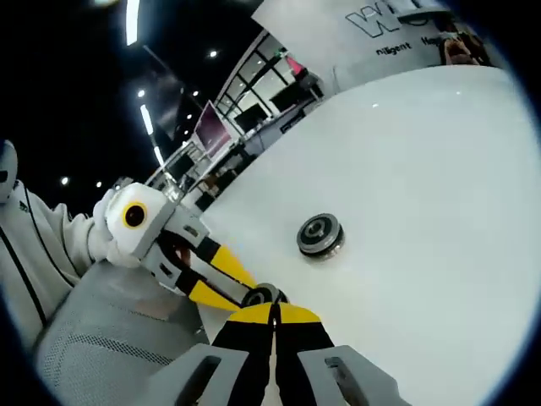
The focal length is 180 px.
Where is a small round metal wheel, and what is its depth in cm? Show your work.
Location: (319, 237)
Edges: (299, 248), (341, 226)
Size in the image = √((341 - 299)² + (248 - 226)²) = 47 px
Real size ≈ 4.1 cm
Distance = focal length · real size / size in the image = 180 · 4.1 / 47 = 15.7 cm
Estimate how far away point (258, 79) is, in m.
3.04
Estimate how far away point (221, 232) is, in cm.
36.2
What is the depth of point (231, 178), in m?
3.51
